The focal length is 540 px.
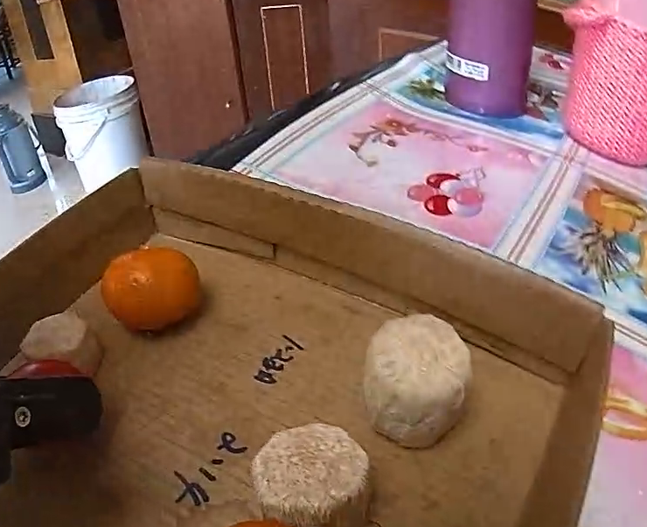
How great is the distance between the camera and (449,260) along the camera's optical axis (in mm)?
179

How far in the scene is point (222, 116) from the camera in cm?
149.3

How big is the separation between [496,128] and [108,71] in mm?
1900

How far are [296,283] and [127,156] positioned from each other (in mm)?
1717

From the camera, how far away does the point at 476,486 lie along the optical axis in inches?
5.79

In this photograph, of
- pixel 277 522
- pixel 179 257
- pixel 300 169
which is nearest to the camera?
pixel 277 522

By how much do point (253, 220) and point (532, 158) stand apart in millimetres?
199

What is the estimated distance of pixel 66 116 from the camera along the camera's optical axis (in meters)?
1.614

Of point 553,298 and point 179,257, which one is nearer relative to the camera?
point 553,298

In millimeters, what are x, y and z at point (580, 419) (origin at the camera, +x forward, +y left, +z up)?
(139, -76, -40)

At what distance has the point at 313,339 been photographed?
0.192 metres

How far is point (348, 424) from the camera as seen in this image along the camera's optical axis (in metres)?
0.162

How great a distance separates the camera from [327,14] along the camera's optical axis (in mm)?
1316

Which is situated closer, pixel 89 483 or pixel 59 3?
pixel 89 483

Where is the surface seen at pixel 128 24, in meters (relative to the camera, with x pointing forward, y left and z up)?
(1.440, 0.538, 0.758)

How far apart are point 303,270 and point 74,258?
9.8cm

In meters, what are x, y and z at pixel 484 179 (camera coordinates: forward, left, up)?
(0.296, -0.091, 0.051)

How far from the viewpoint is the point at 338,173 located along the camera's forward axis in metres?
0.299

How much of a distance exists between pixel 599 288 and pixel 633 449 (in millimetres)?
84

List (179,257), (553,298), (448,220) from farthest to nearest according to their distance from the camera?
(448,220) > (179,257) > (553,298)

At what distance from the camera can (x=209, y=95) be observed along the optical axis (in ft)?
4.828

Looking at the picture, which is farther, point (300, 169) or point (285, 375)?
point (300, 169)

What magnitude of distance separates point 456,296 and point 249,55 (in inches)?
52.36
